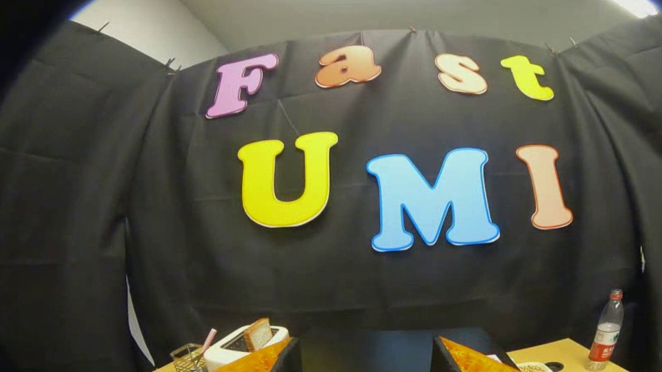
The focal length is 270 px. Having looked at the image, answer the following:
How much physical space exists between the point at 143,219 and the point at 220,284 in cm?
40.7

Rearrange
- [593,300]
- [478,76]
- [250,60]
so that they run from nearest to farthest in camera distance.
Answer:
[593,300], [478,76], [250,60]

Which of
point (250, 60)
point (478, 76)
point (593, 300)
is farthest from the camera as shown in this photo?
point (250, 60)

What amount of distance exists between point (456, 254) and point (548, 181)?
38.5 cm

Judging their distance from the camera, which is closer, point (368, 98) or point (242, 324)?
point (242, 324)

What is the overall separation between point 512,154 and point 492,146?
0.07 meters

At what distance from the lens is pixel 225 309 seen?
0.65 meters

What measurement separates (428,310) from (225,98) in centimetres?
100.3

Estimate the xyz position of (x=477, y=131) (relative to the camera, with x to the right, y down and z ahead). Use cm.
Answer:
(40.5, -19.7, 67.3)

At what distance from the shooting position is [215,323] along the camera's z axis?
640mm

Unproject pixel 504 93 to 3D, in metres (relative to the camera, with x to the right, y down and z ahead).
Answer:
(0.538, -0.384, 0.697)

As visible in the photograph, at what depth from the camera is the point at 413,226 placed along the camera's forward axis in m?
0.63

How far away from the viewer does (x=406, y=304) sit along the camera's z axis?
1.877 feet

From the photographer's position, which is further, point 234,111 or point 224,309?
point 234,111

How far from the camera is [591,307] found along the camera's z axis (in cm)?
41.6

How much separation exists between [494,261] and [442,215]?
7.69 inches

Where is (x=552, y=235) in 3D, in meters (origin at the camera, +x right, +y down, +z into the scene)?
(0.602, 0.130, 0.542)

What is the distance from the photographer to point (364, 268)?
61.9 cm

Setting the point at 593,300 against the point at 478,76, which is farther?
the point at 478,76

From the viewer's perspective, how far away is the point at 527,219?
1.876 feet

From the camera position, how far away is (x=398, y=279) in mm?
595

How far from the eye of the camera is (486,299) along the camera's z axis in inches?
21.00

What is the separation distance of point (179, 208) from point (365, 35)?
0.94 m
